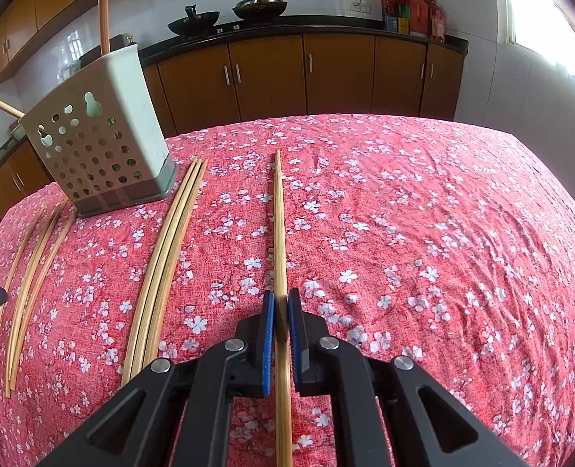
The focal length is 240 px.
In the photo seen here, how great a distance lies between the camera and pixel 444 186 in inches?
7.57

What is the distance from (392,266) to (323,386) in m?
0.096

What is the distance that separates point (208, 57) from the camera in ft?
2.973

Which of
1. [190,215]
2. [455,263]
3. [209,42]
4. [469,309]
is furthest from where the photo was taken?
[209,42]

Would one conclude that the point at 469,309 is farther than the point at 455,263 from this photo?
No

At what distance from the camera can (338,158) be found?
224 millimetres

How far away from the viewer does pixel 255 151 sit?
240mm

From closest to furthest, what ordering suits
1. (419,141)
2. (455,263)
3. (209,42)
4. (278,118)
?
(455,263), (419,141), (278,118), (209,42)

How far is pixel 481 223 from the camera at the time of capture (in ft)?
0.517

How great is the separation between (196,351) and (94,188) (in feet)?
0.620

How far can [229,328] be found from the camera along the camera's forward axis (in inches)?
4.72

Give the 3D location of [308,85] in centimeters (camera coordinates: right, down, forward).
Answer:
(11.9, -80.6, 112.2)

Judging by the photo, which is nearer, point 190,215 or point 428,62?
point 190,215

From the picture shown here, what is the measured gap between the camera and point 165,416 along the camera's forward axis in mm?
46

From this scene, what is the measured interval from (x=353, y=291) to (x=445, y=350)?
0.066m

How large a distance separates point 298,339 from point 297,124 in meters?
0.268

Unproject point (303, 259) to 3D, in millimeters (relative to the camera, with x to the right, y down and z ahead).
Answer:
(10, 16, 147)

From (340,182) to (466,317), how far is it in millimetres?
144

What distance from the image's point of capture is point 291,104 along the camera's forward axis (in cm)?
119.8

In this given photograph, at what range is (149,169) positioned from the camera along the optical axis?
17.8cm

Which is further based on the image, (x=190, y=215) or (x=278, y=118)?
(x=278, y=118)

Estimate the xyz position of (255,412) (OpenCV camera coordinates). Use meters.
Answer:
(-0.015, 0.085, 0.090)

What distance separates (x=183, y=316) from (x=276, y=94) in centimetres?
129.0
